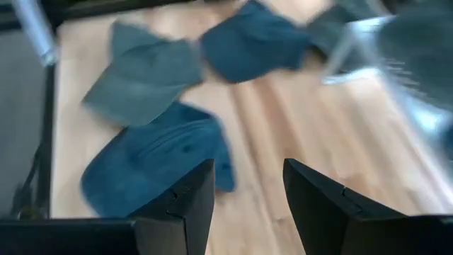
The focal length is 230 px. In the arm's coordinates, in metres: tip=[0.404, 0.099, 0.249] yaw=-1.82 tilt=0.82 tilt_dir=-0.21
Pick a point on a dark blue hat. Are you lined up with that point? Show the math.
Dark blue hat: at (156, 151)
Where the gripper would land if lowered straight down: (245, 216)
Offset right in the picture ≈ -0.124 m
Offset up in the picture ≈ 0.081 m
Picture right, in the arm's axes = (cos(yaw), sin(yaw)) = (cos(-1.82), sin(-1.82)) = (-0.247, -0.969)
Picture up, in the arm's axes = (-sin(yaw), cos(yaw)) = (0.969, -0.247)
Move = offset right × picture right + offset up × picture up = -0.124 × (-0.247, -0.969) + 0.081 × (0.969, -0.247) = (0.109, 0.100) m
Target = tip + move = (0.404, 0.099) + (0.109, 0.100) = (0.513, 0.199) m
Length of the move = √(0.109² + 0.100²) = 0.148 m
Lined up (within 0.02 m)? 0.148 ≥ 0.02, so no
